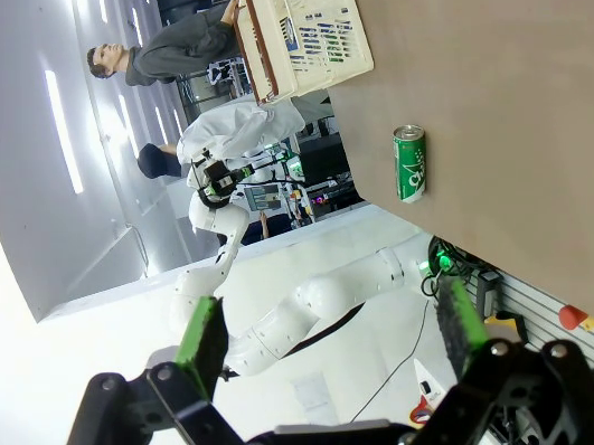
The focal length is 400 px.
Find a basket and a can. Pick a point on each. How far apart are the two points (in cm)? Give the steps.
Basket: at (298, 24), depth ≈ 70.7 cm
Can: at (409, 143), depth ≈ 64.8 cm
Offset in the image plane ≈ 30.2 cm
Depth offset = 70.7 - 64.8 = 5.9 cm
Straight-line distance = sqrt(offset in the image plane^2 + depth offset^2) = sqrt(30.2^2 + 5.9^2) = 30.8 cm
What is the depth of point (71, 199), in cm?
278.3
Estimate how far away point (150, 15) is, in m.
5.778
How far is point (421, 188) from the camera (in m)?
0.701
